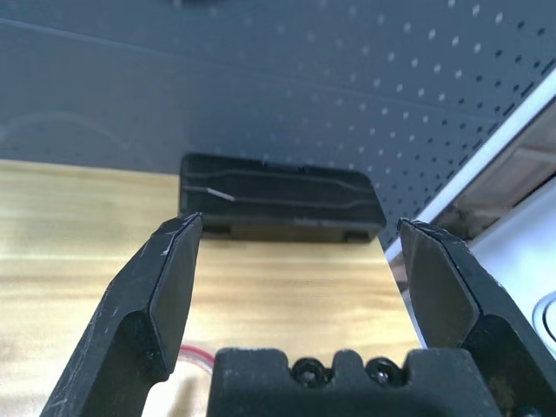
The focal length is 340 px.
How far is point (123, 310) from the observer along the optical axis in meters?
0.08

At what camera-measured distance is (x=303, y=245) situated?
1.196 ft

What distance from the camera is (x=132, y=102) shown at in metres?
0.28

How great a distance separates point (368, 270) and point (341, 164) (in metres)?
0.12

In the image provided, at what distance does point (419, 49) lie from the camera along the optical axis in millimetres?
288

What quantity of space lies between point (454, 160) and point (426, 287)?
352 mm

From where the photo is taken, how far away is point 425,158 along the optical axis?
39.1 centimetres

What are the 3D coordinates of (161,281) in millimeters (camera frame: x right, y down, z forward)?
(-28, 18, 85)

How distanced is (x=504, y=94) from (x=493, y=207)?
874mm

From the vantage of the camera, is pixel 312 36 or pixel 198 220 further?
pixel 312 36

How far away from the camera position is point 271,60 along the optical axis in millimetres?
273

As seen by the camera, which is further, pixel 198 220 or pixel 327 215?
pixel 327 215

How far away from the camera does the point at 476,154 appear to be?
39.7 cm

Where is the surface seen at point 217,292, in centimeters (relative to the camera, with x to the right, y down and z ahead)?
(-4.8, 7.4, 30.3)

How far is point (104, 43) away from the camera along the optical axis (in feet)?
0.80

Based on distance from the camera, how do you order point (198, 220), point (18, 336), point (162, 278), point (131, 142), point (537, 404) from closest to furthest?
point (537, 404)
point (162, 278)
point (198, 220)
point (18, 336)
point (131, 142)

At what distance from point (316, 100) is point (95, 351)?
0.923 feet

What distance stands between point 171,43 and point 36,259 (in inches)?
7.90

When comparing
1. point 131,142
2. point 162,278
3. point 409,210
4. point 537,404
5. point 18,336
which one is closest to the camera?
point 537,404

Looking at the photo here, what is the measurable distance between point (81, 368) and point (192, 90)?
252 mm

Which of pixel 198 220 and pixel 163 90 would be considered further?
pixel 163 90

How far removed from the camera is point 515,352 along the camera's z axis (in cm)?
7.1

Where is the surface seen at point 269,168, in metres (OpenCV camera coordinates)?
(-0.003, -0.041, 0.368)
